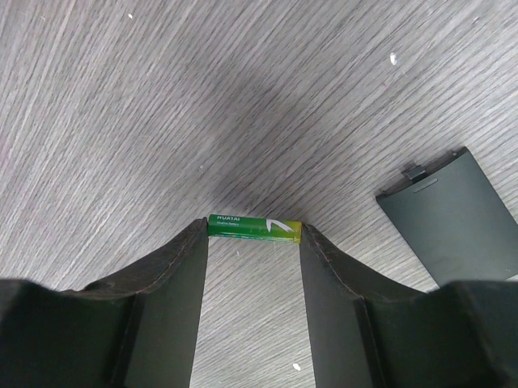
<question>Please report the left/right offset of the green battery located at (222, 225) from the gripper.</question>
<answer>1.4cm left</answer>
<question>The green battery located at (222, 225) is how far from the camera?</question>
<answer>14.2cm</answer>
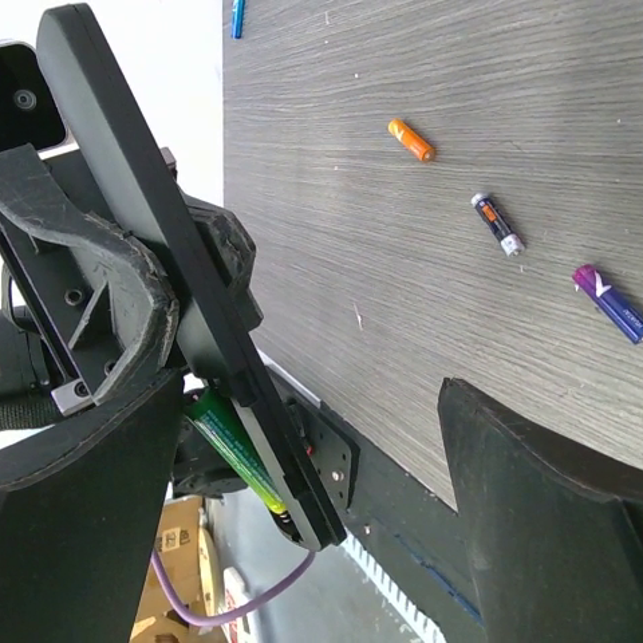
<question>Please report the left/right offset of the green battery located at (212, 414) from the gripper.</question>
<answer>2.7cm left</answer>
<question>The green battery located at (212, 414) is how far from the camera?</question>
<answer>14.5cm</answer>
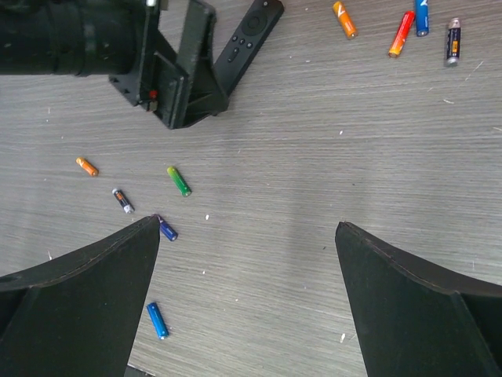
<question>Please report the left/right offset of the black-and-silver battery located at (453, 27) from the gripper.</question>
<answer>18.1cm right</answer>
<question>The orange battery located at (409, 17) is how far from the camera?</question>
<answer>28.5cm</answer>
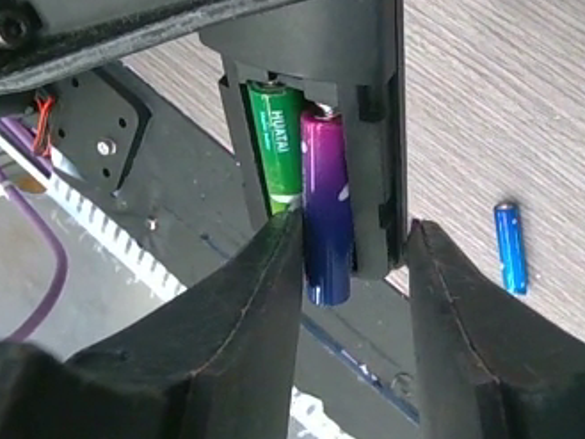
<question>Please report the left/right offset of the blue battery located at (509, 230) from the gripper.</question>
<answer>6.4cm right</answer>
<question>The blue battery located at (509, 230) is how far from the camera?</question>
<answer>30.3cm</answer>
